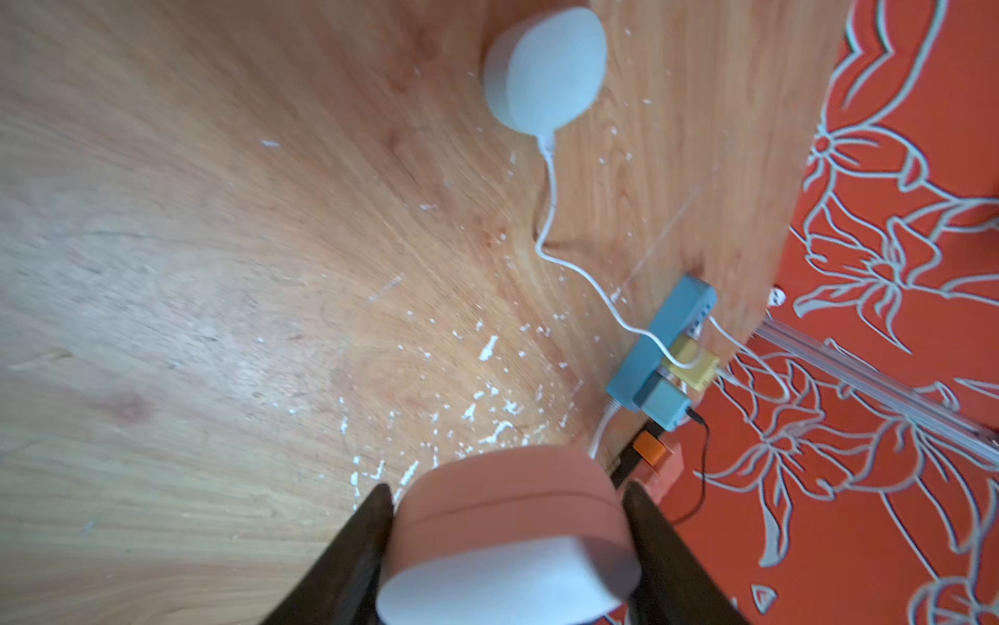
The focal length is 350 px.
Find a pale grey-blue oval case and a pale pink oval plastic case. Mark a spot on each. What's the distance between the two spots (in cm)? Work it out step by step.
Pale grey-blue oval case: pixel (542, 71), depth ≈ 14.8 cm
Pale pink oval plastic case: pixel (508, 535), depth ≈ 6.5 cm
Offset across the image ≈ 13.3 cm
Depth offset = 14.8 − 6.5 = 8.3 cm
Total distance = √(offset across the image² + depth offset²) = √(13.3² + 8.3²) = 15.7 cm
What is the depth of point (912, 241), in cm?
49.1
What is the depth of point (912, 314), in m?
0.56
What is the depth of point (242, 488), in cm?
18.1
